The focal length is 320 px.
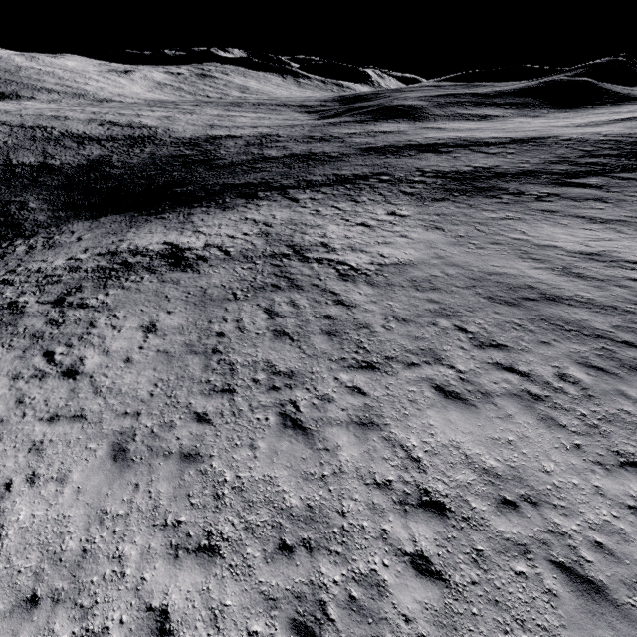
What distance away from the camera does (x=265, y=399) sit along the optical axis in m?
8.75

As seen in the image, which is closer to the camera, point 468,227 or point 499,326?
point 499,326

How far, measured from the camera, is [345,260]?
17.0 m

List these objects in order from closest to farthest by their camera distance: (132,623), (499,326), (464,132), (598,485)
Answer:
(132,623) → (598,485) → (499,326) → (464,132)

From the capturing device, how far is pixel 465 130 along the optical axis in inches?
2069

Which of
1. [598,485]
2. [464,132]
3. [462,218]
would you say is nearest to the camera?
[598,485]

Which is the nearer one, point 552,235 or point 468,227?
point 552,235

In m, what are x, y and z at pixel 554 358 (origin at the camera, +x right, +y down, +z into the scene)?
(6.77, 1.15, 9.12)

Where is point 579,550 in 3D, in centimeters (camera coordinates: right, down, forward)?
(424, 377, 517)

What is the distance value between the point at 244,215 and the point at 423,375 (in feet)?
79.2

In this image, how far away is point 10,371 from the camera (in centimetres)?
1134

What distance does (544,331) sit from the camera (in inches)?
403

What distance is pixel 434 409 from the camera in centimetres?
791

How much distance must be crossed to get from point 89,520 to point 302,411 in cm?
481

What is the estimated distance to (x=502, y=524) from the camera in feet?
18.3

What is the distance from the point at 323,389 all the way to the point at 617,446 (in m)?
6.54

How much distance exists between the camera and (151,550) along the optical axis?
224 inches

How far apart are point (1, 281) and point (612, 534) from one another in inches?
1330

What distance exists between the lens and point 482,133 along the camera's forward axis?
47.1 metres

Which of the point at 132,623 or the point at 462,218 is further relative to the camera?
the point at 462,218

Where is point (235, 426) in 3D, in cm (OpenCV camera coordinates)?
(-209, 272, 801)

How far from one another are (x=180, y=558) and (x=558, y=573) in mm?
6150

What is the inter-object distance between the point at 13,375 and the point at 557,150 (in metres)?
46.1
